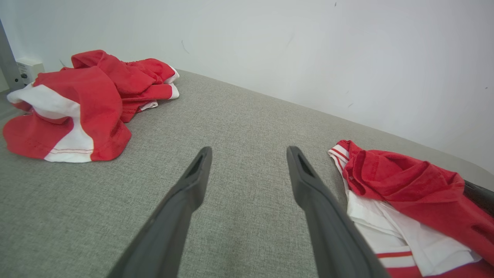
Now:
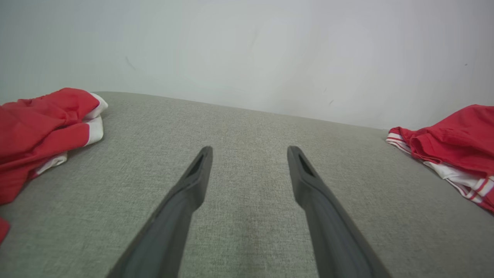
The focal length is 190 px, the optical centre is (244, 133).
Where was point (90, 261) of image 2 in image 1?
[182, 159]
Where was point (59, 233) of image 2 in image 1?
[162, 142]
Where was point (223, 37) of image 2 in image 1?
[266, 35]
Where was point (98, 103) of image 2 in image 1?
[174, 73]
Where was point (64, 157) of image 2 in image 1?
[156, 103]
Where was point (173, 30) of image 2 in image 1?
[226, 24]
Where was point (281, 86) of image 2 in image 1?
[309, 84]
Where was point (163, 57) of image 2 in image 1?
[214, 46]
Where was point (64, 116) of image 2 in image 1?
[155, 77]
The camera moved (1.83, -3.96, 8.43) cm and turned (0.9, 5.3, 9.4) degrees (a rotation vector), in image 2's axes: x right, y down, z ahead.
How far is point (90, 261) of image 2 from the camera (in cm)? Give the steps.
In image 1: (182, 159)
Lens distortion: too large to triangulate
Estimated depth ≈ 11.7 cm
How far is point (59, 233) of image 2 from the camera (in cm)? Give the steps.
In image 1: (162, 142)
Lens distortion: too large to triangulate
Estimated depth ≈ 12.7 cm
